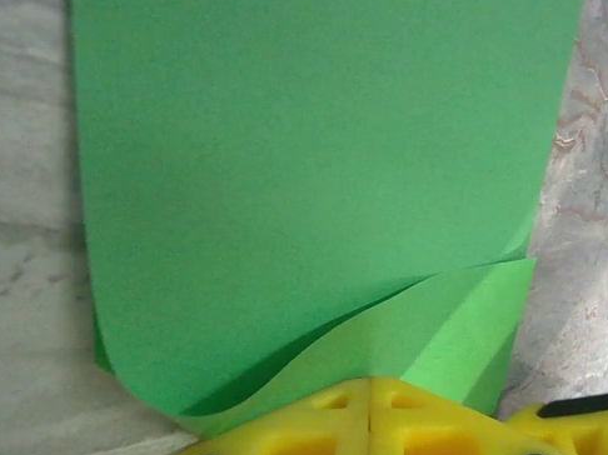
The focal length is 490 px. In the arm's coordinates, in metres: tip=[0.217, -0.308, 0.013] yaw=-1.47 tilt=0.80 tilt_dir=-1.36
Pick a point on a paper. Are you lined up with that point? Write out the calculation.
Paper: at (325, 145)
Where the gripper would land, going straight down: (361, 402)
Gap right in the picture ≈ -0.008 m
Gap up in the picture ≈ 0.051 m
Picture right, in the arm's axes = (cos(yaw), sin(yaw)) = (cos(-1.47), sin(-1.47)) = (0.101, -0.995)
Picture up, in the arm's axes = (-sin(yaw), cos(yaw)) = (0.995, 0.101)
Move = gap right × picture right + gap up × picture up = -0.008 × (0.101, -0.995) + 0.051 × (0.995, 0.101) = (0.050, 0.013) m
New position = tip + move = (0.217, -0.308) + (0.050, 0.013) = (0.267, -0.295) m
Length of the move = √(0.050² + 0.013²) = 0.052 m
Lined up (within 0.02 m)? 0.052 ≥ 0.02, so no
